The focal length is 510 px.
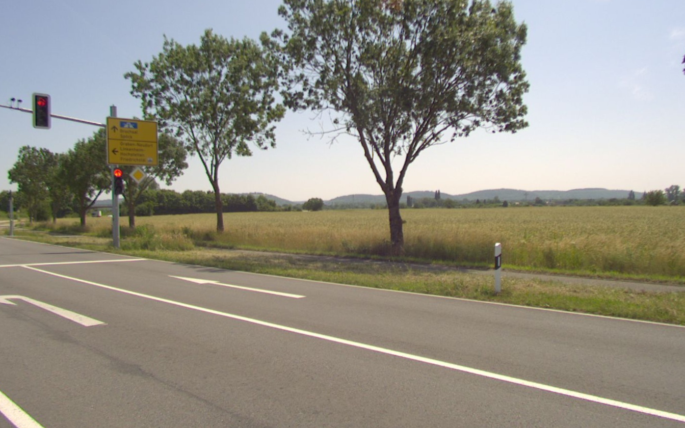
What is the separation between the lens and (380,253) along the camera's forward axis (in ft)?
70.8

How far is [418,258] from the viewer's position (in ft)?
66.2

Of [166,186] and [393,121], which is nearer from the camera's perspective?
[393,121]

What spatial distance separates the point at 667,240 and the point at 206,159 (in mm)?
24518

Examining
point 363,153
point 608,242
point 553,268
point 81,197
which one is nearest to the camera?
point 553,268

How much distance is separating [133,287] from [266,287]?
2.79 meters

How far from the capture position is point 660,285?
13.3 meters

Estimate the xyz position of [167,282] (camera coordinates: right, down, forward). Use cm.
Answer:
(-396, 150, 1139)

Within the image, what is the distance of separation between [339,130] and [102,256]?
11207mm

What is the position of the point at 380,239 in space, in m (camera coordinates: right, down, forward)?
(1.84, 1.16, 24.55)

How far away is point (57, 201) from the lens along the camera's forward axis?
63112 millimetres

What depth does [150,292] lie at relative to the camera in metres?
9.80

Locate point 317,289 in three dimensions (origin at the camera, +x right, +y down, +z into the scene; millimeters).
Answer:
(-524, 1539, 10662)

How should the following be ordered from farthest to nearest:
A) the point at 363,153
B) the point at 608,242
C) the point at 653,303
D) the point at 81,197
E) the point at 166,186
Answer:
1. the point at 81,197
2. the point at 166,186
3. the point at 363,153
4. the point at 608,242
5. the point at 653,303

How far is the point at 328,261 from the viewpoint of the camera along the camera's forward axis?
785 inches

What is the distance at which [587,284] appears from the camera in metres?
12.6

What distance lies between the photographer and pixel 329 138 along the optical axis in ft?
80.9

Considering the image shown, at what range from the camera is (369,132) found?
2107cm

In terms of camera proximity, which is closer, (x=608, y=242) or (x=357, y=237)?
(x=608, y=242)

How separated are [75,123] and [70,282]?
11872 mm

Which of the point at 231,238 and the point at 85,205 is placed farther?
the point at 85,205

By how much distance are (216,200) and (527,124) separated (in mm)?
18786

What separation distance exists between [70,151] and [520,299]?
165 feet
